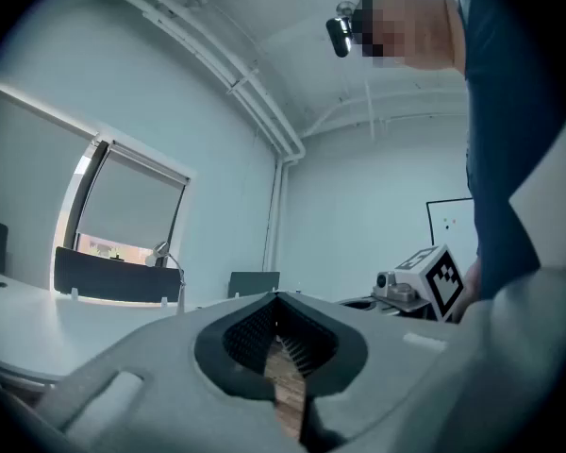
depth reading for the surface at (390, 227) = 151 cm
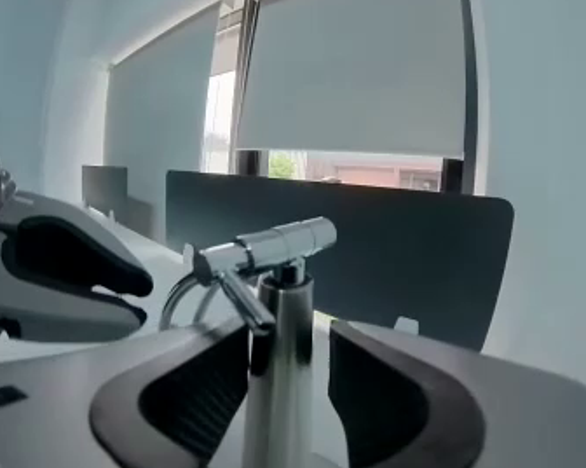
depth reading for the surface at (271, 39) = 76 cm
